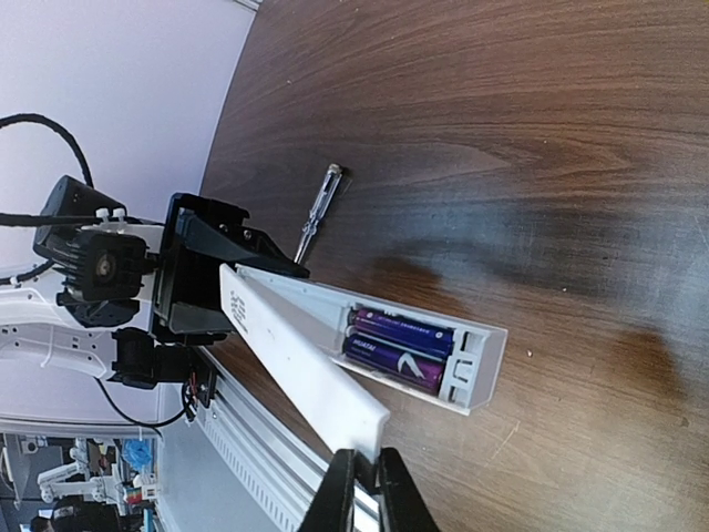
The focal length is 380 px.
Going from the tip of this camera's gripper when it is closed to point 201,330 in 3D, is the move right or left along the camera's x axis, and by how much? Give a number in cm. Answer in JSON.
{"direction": "left", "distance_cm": 9.8}

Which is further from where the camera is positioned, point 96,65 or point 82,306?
point 96,65

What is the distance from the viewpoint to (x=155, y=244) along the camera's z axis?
0.736 ft

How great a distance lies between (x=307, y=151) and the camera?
1.338 ft

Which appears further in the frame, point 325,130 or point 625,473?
point 325,130

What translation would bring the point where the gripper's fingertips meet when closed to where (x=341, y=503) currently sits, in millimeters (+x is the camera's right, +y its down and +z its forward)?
(-5, -6, -27)

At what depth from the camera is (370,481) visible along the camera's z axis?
84mm

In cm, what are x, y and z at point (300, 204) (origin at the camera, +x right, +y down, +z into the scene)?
(-6.4, -6.4, 40.1)

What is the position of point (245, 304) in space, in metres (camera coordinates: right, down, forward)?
(-0.053, 0.019, 0.167)

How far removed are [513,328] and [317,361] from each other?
14.7 centimetres

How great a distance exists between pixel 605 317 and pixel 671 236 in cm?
5.7

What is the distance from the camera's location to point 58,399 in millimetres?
567

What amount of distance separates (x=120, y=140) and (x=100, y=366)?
0.437 meters

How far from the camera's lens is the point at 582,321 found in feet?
0.596

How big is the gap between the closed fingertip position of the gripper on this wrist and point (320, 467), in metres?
0.268

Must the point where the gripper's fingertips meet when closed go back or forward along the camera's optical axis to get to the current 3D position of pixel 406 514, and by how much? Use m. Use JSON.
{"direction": "back", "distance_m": 0.031}

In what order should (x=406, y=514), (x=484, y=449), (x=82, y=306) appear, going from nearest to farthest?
(x=406, y=514) → (x=484, y=449) → (x=82, y=306)

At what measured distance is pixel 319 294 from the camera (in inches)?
6.28

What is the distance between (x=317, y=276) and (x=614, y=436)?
0.926 ft

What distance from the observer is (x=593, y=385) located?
0.170 meters

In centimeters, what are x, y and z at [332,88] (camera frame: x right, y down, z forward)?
(-3.1, -19.9, 39.5)

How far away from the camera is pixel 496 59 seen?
0.242m

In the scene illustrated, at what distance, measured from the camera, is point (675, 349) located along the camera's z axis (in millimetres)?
140

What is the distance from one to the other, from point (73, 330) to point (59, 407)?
356mm

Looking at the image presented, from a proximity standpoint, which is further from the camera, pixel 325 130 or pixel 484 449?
pixel 325 130

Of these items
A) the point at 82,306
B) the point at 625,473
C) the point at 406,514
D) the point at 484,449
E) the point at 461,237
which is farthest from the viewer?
the point at 82,306

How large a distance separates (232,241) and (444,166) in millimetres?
160
